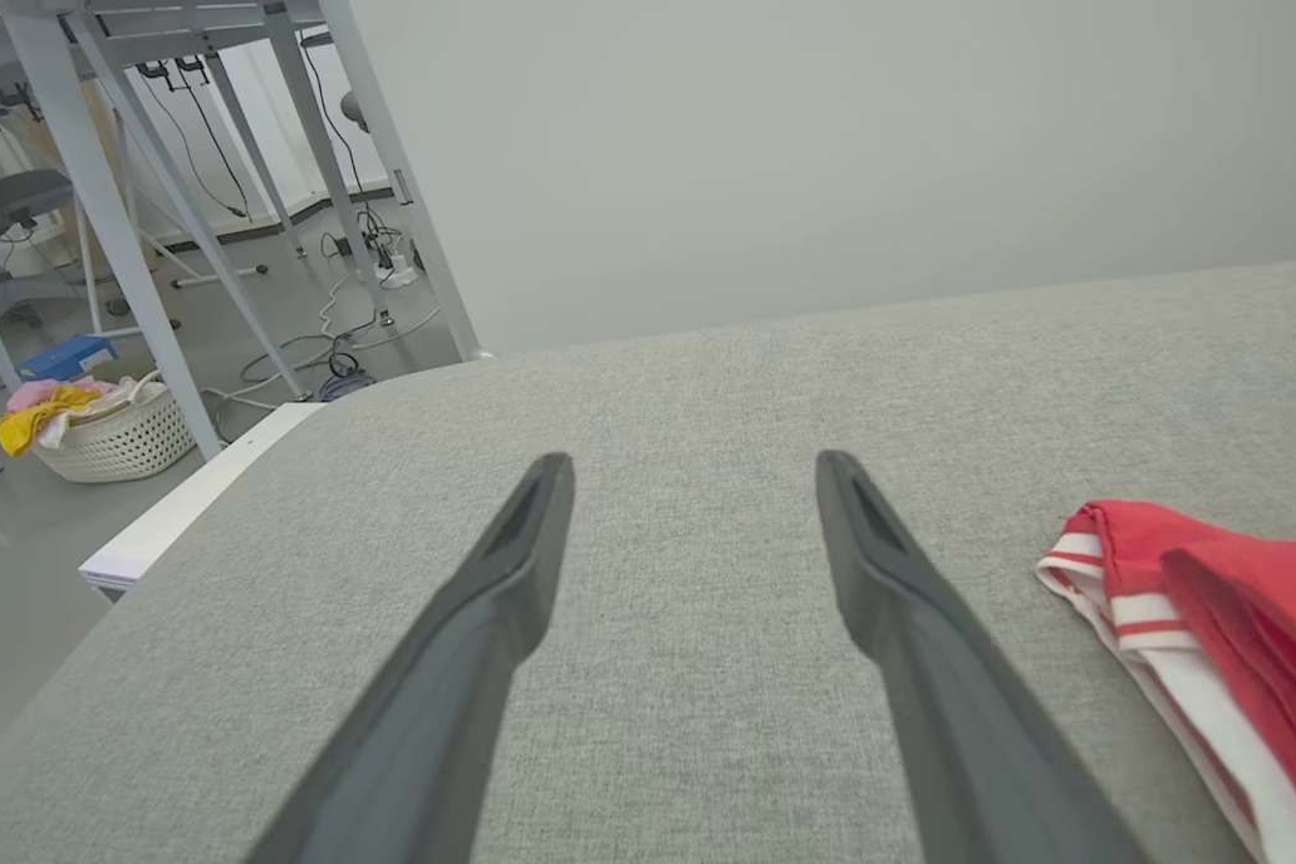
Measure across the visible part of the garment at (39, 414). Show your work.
Physical span ≈ 17.2 cm
Opposite edges: (1, 444), (77, 386)
Span in pixels = √((77 − 1)² + (444 − 386)²) = 96 px
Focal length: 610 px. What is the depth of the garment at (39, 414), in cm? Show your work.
Distance = focal length × physical span / span in pixels = 610 × 17.2 / 96 = 109.3 cm
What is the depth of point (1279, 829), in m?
0.129
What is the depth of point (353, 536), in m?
0.305
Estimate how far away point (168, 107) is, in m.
2.085
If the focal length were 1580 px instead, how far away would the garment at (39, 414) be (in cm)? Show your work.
Distance = focal length × physical span / span in pixels = 1580 × 17.2 / 96 = 283.1 cm
